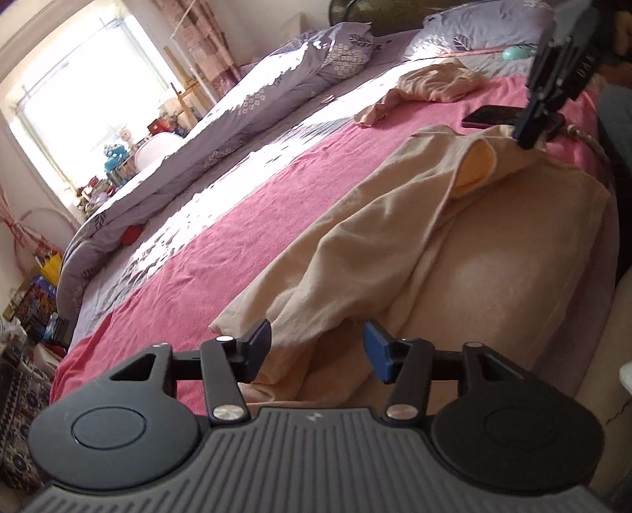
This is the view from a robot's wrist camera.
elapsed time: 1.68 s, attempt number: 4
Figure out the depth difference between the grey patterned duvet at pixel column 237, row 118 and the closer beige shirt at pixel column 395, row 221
About 81.3 centimetres.
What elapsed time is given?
The elapsed time given is 1.68 s.
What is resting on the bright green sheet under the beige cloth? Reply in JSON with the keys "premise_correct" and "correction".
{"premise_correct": false, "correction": "The fabric under the beige cloth is pink, not bright green."}
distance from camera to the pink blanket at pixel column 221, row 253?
About 47.5 centimetres.
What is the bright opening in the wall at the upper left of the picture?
It is a window with daylight coming through it.
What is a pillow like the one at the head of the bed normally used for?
A pillow is normally used to support the head while someone is resting or sleeping.
